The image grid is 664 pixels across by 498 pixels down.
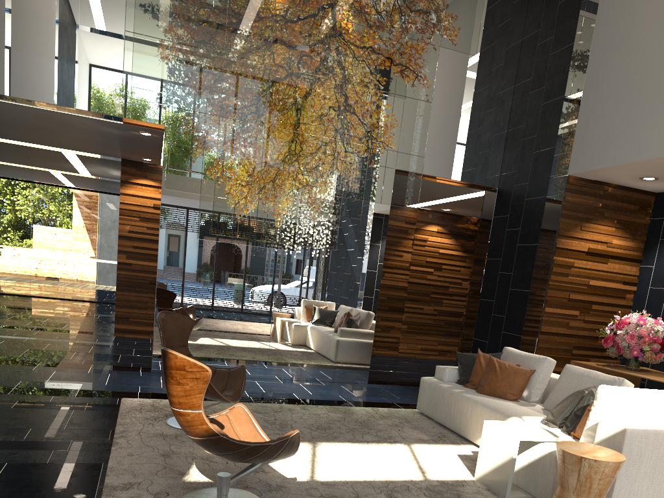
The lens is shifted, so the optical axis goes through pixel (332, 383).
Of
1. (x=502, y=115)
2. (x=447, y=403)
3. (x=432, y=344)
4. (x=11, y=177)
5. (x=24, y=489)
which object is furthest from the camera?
(x=11, y=177)

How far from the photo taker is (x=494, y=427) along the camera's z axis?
13.2 feet

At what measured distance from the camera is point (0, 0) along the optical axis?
553cm

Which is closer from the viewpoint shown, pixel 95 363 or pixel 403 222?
pixel 95 363

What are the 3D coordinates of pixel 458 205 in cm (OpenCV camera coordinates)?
(216, -304, 957)

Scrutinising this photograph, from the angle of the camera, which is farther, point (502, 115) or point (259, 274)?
point (502, 115)

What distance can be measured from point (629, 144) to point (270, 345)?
14.6 ft

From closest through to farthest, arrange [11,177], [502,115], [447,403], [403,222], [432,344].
[447,403], [502,115], [403,222], [432,344], [11,177]

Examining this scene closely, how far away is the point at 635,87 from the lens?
548 centimetres

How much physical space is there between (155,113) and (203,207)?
109cm

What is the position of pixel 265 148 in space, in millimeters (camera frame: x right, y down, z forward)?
(-678, -2398, 5702)

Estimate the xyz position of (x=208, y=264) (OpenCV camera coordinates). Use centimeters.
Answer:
(-147, -142, 666)

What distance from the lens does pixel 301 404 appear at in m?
5.93

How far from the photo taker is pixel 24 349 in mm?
7221

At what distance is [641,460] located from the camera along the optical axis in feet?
11.7

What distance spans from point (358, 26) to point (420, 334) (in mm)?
6055

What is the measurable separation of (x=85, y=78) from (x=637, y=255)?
259 inches

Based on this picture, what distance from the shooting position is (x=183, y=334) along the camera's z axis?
4.89 m

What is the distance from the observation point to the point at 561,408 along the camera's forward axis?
431 cm

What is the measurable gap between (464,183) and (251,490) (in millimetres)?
5736

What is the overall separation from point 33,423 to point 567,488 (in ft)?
12.7

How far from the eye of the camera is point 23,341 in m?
7.81

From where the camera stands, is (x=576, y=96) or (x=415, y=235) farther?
(x=415, y=235)
